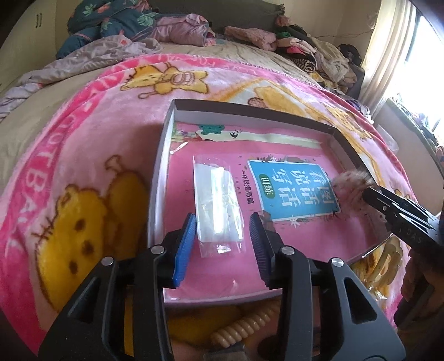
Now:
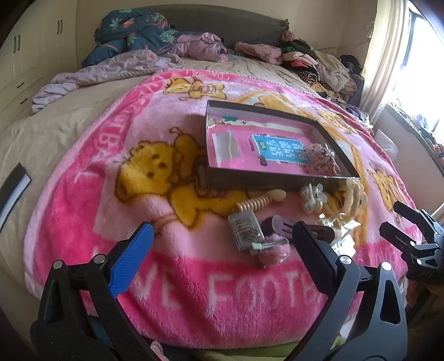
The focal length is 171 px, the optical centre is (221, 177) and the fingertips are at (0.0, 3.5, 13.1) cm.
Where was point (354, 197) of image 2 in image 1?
[390, 266]
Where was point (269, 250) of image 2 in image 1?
out of view
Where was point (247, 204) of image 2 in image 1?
[234, 333]
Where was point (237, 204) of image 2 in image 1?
[216, 336]
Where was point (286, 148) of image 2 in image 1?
[304, 185]
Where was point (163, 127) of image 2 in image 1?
[97, 157]
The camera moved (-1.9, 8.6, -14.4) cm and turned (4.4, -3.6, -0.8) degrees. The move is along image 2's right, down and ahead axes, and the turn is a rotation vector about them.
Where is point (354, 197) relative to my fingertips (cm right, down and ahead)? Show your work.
In image 1: (390, 266)
Lens distortion: too large to triangulate
Estimated depth ~ 22.7 cm
Right of the camera ~ 22.8 cm
Down from the camera ~ 3.6 cm
Offset = (right, down, depth) - fingertips = (22.8, 3.6, 22.7) - (0.0, 3.5, 13.1) = (22.8, 0.1, 9.6) cm
Would closing now pinch that exact spot? no
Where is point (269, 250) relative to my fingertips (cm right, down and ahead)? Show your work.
In image 1: out of view, so can't triangulate
Estimated depth ~ 16.9 cm
Right of the camera ~ 5.2 cm
Down from the camera ~ 7.9 cm
Offset = (right, down, depth) - fingertips = (5.2, 7.9, 16.9) - (0.0, 3.5, 13.1) = (5.2, 4.4, 3.8) cm
Would closing now pinch that exact spot? no
